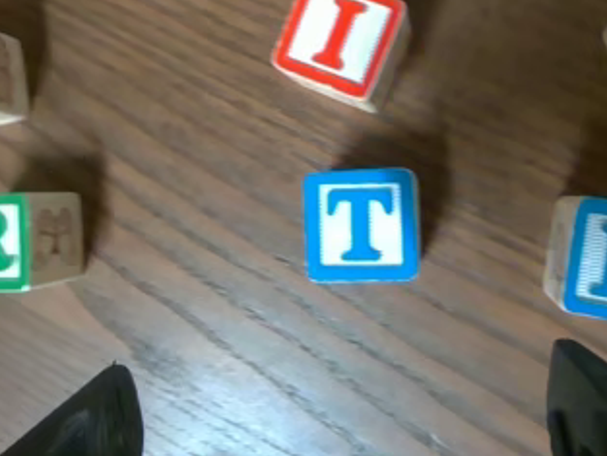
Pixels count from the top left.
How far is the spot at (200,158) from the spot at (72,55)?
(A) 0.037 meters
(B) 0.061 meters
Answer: B
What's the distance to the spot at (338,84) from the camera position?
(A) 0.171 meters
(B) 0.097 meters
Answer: A
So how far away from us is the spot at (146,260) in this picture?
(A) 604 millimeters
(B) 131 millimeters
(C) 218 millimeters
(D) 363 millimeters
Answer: C
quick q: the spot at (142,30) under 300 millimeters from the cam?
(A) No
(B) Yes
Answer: B
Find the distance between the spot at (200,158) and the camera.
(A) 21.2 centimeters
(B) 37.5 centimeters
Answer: A
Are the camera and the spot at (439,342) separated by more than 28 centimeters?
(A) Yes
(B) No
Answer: B
